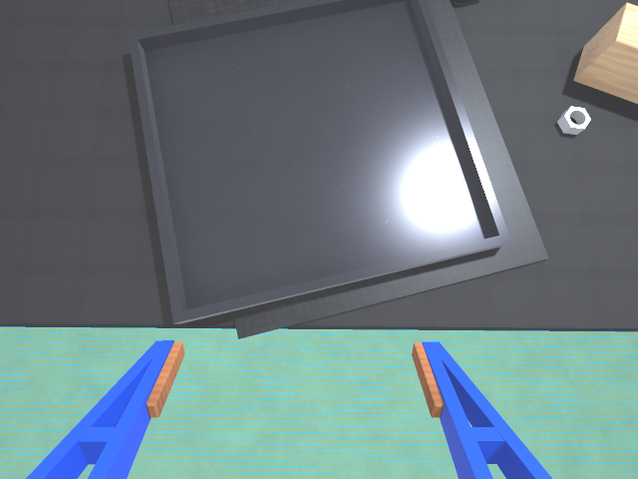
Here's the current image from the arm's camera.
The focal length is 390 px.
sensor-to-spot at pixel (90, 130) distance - 268 mm
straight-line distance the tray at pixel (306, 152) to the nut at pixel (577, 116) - 191 mm
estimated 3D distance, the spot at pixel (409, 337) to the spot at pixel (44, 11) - 885 mm
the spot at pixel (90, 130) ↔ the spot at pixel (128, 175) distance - 44 mm
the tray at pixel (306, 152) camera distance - 261 mm
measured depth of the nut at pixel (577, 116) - 272 mm
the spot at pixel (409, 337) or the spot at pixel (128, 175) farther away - the spot at pixel (409, 337)
